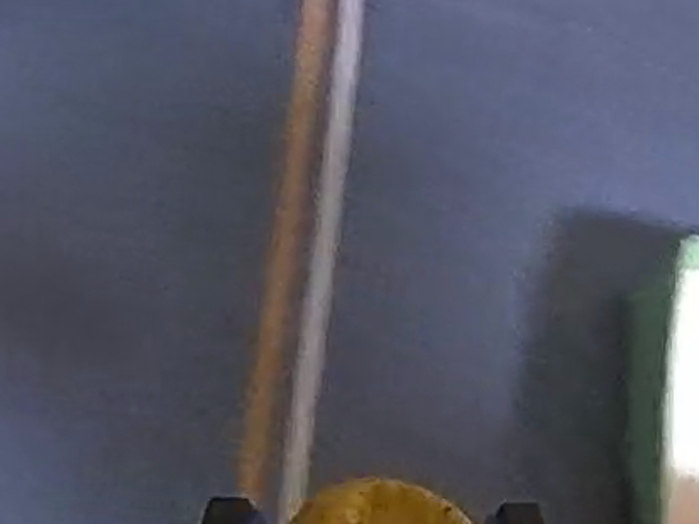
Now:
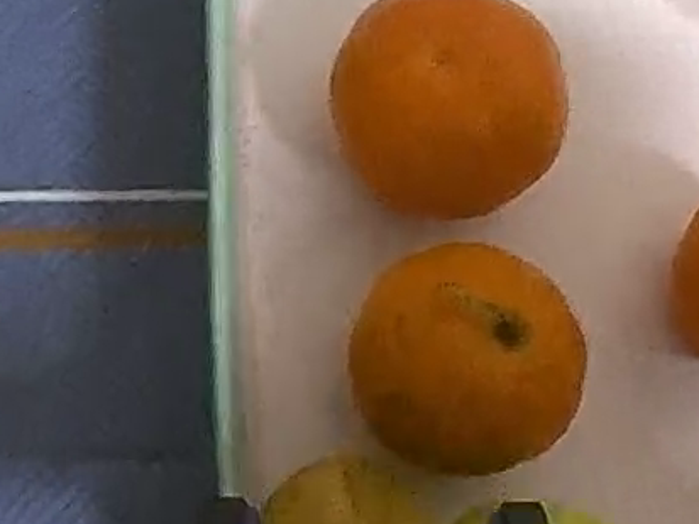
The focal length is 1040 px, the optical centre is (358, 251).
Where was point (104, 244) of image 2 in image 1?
out of view
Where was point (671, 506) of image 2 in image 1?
out of view
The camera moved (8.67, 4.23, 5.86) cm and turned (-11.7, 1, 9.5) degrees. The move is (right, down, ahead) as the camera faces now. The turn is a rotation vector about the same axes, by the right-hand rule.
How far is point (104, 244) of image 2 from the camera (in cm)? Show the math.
Match in image 1: out of view, so can't triangulate
Estimated depth ≈ 16.8 cm
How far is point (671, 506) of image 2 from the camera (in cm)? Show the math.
Match in image 1: out of view, so can't triangulate
Estimated depth ≈ 17.3 cm
